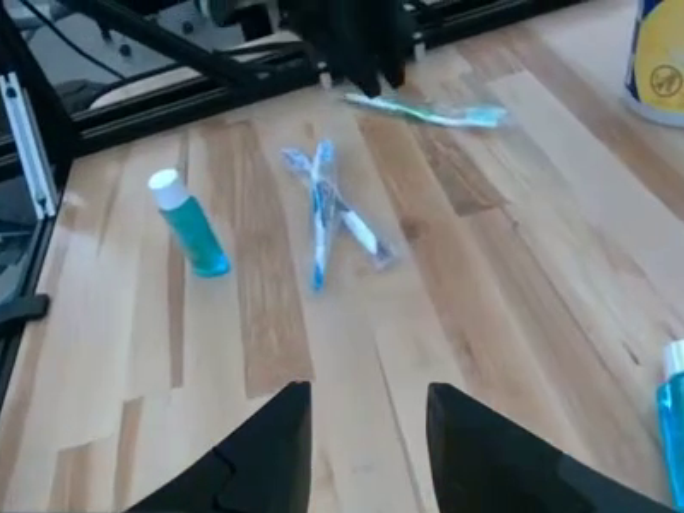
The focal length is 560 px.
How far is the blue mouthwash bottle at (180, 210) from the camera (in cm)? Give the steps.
Real span: about 8.9 cm
Endpoints: (160, 172), (216, 274)
Apparent span = sqrt((216 - 160)^2 + (274 - 172)^2) = 116 px
Distance from the camera = focal length * real span / apparent span = 560 * 8.9 / 116 = 43.0 cm
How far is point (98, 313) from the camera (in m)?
0.45
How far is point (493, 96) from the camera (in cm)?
52.7
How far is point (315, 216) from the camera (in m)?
0.45
